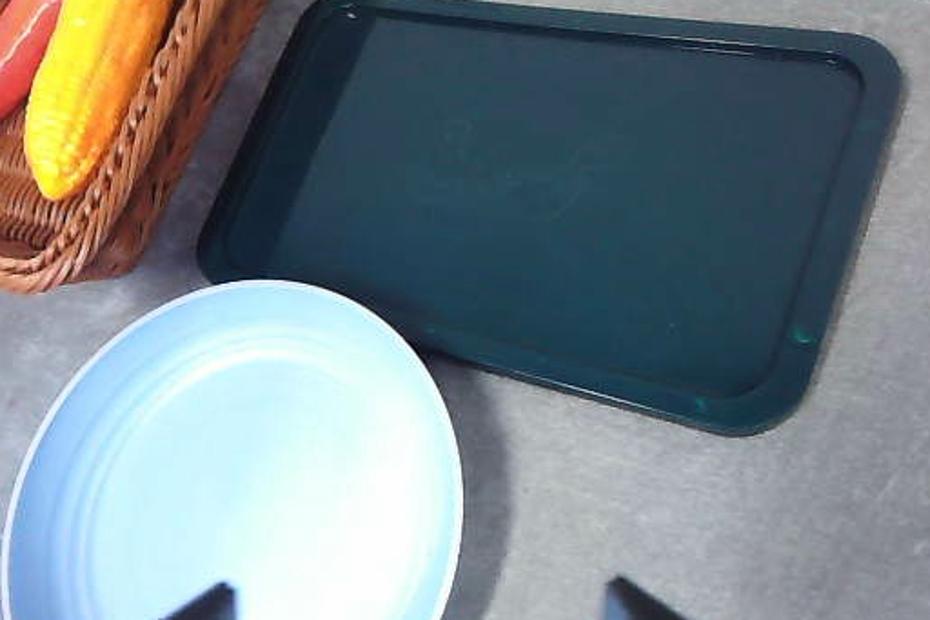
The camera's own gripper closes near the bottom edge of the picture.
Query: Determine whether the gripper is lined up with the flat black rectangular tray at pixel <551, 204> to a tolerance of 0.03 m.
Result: Nope
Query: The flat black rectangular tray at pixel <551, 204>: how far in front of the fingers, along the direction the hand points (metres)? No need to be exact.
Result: Approx. 0.24 m.
